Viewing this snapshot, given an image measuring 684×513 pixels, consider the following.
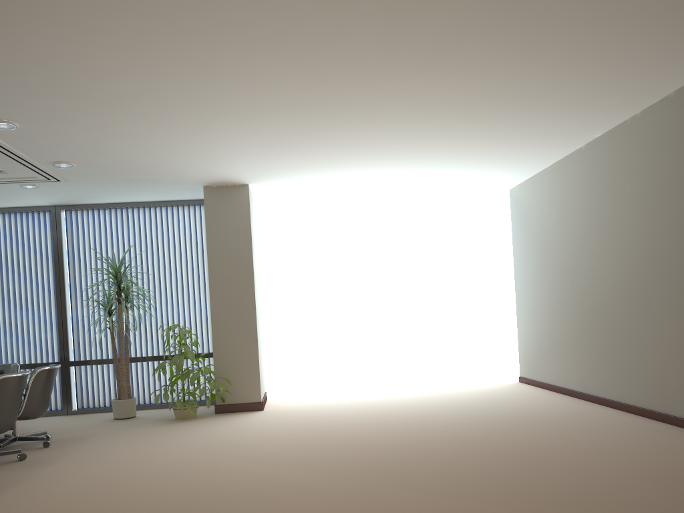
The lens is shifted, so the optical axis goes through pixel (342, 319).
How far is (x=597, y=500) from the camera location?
11.7 ft

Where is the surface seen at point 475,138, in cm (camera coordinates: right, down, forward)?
(144, -196, 638)

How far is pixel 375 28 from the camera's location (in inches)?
149

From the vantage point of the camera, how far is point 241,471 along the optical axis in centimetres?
475

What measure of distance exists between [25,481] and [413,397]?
499 cm

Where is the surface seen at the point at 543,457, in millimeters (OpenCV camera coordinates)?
(1592, 1091, 4655)

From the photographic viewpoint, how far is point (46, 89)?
444 centimetres

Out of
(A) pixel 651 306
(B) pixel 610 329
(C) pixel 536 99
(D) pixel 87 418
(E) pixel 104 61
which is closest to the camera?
(E) pixel 104 61

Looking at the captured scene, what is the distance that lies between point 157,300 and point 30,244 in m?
2.01

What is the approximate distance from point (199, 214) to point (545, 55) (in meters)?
5.72

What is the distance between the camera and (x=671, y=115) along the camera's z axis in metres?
5.32

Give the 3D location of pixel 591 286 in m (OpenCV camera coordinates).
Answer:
(2.93, -0.39, 6.93)

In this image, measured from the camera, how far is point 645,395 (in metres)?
5.97

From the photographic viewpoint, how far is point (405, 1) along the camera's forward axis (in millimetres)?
3477

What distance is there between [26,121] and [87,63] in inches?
55.7

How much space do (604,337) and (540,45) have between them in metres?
3.67

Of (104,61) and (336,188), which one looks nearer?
(104,61)

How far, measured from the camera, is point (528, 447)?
4.99 m

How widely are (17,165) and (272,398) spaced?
4.65m

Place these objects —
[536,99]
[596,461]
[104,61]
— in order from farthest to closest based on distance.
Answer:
[536,99] > [596,461] > [104,61]

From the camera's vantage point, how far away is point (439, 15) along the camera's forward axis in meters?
3.67

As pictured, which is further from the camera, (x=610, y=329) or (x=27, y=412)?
(x=610, y=329)
